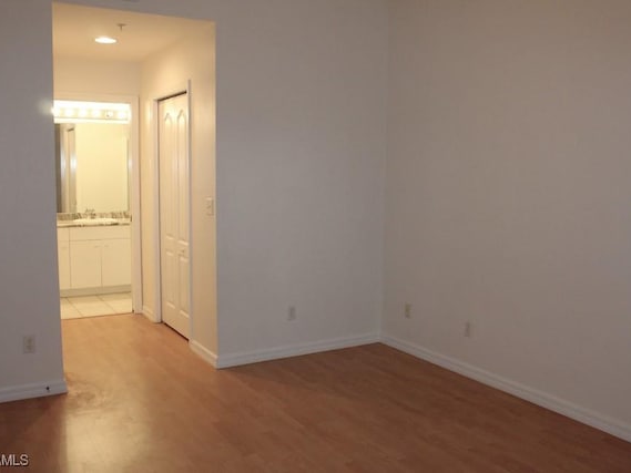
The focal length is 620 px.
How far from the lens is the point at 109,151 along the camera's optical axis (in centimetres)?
725

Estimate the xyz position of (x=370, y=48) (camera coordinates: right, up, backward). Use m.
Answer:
(0.45, 1.53, -5.03)

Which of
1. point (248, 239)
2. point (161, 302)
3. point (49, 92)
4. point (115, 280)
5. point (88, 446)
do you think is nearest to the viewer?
point (88, 446)

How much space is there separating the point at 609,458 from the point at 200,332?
9.88ft

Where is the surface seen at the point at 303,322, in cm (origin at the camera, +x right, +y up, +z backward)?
(-10, -70, -496)

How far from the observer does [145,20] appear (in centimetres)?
431

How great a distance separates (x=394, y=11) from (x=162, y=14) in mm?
1899

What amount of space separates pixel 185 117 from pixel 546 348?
3181mm

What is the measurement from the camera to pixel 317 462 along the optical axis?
314cm

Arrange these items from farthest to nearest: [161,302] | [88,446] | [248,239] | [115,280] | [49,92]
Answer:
[115,280] → [161,302] → [248,239] → [49,92] → [88,446]

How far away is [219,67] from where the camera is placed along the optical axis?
14.4ft

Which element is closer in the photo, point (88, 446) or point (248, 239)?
point (88, 446)

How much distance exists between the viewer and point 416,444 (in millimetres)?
3356

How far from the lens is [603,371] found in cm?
356

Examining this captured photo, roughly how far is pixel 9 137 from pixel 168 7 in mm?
1363

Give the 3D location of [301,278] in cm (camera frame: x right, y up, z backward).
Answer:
(-11, -34, -492)

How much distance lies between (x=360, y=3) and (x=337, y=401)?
3.09m

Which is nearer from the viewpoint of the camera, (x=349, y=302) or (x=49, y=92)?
(x=49, y=92)

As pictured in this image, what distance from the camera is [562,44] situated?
3680mm

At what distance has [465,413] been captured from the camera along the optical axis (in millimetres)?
3782

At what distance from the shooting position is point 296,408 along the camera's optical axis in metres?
3.85

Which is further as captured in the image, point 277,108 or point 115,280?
point 115,280

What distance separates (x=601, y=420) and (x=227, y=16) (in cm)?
357
